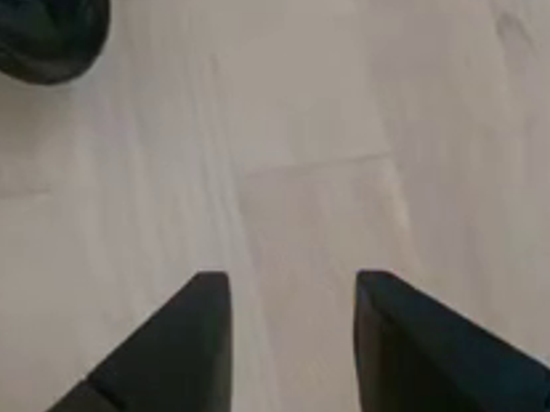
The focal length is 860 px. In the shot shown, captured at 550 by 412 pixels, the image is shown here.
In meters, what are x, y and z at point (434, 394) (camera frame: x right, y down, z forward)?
(0.014, 0.017, 0.080)

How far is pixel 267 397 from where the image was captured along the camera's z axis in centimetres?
21.1

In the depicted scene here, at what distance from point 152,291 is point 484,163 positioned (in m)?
0.105

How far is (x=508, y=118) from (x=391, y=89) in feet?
0.127

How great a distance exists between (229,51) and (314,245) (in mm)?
55

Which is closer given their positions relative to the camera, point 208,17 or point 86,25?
point 86,25

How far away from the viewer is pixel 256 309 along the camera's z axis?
214 millimetres

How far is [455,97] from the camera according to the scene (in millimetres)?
251

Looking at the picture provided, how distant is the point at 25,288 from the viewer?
193mm

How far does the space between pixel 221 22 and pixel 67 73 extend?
0.202 feet

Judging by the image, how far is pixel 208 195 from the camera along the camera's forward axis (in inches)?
8.48

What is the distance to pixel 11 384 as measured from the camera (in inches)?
7.41

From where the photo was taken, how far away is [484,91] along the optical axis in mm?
256

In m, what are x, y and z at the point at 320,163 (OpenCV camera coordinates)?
(0.011, -0.011, 0.229)

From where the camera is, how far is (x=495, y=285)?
0.243 metres

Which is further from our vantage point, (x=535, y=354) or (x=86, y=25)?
(x=535, y=354)

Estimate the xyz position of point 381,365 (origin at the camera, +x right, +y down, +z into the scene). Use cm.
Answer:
(1.1, 1.7, 9.6)

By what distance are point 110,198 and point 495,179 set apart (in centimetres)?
11.2

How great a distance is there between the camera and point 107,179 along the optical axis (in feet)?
0.675

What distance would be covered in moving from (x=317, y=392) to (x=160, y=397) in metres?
0.149
